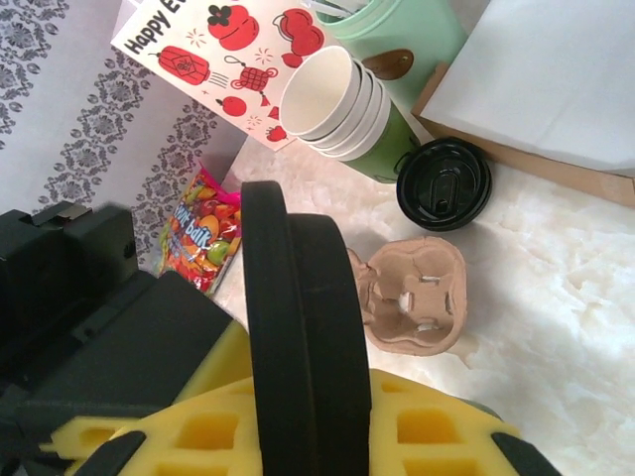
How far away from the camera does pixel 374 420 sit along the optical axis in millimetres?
67

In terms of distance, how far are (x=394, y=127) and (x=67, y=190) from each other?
542 mm

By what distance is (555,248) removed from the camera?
32.7cm

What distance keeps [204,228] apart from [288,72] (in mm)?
267

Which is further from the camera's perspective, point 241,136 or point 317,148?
point 241,136

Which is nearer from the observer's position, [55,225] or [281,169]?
[55,225]

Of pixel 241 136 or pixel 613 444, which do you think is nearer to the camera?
pixel 613 444

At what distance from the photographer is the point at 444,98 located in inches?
15.25

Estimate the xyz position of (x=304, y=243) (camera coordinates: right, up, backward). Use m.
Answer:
(-0.003, 0.000, -0.084)

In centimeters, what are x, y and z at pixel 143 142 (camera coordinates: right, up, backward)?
(-29.8, 17.1, -66.3)

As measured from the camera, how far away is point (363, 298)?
38.9 cm

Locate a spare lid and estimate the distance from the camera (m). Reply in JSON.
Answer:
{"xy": [444, 183], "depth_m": 0.389}

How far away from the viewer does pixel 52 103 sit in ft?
1.86

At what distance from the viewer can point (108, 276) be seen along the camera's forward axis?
134mm

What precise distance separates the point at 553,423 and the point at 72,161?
0.70m

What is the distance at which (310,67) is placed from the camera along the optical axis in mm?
370

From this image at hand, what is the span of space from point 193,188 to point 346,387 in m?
0.68

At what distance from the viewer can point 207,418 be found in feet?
0.23
